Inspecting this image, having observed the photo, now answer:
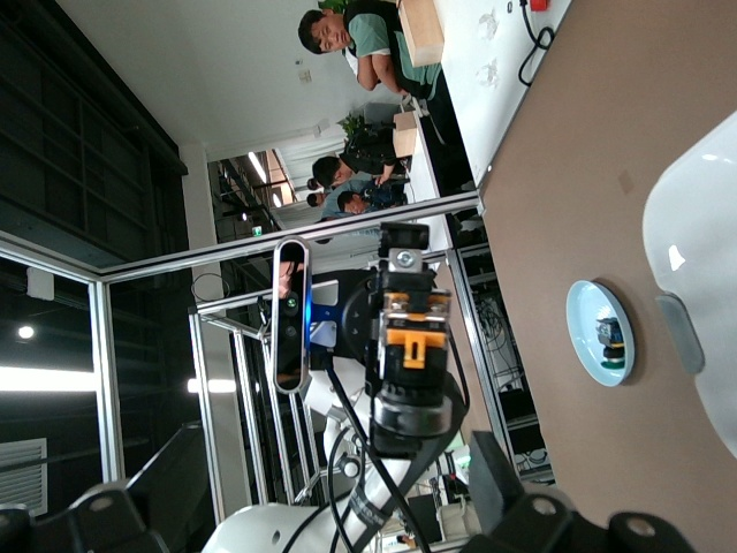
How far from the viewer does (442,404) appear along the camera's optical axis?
10.43 inches

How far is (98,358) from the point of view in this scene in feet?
4.129

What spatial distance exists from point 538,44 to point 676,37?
1.141 feet

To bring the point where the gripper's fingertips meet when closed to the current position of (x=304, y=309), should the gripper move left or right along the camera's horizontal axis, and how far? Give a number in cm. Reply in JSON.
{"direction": "left", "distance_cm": 4.3}

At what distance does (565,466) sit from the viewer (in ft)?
3.611

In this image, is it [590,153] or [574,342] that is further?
[574,342]

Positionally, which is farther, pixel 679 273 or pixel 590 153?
pixel 590 153

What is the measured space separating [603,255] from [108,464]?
1.304m

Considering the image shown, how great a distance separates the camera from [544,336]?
107.4 centimetres

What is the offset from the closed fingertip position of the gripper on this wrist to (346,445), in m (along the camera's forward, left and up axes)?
(0.333, 0.017, -0.127)

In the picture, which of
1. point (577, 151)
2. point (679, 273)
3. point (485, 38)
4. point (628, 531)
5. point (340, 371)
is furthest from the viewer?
point (485, 38)

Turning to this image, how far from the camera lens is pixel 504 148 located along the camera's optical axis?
3.535ft

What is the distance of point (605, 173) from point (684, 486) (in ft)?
1.568

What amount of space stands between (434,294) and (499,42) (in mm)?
924

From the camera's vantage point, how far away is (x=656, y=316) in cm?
62.7

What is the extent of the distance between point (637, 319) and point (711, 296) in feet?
1.322

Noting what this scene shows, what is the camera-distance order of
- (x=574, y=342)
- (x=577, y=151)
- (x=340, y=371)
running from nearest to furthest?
(x=340, y=371)
(x=577, y=151)
(x=574, y=342)

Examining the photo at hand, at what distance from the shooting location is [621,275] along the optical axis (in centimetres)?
69.6

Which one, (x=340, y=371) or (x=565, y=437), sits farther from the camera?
(x=565, y=437)

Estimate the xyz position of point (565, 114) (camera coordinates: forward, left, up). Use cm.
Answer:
(76.4, -33.6, 28.3)

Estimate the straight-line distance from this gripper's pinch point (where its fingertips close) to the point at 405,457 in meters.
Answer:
0.163

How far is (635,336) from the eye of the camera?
693 mm

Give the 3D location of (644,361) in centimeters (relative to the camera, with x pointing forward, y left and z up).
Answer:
(68.1, -42.1, -12.8)

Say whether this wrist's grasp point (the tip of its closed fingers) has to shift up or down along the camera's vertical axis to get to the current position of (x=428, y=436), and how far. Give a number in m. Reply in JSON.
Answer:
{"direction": "down", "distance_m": 0.032}

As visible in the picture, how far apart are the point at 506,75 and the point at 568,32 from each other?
279 millimetres

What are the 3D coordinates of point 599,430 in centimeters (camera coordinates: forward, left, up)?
(88.1, -45.4, -30.3)

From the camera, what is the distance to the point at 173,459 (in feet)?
0.415
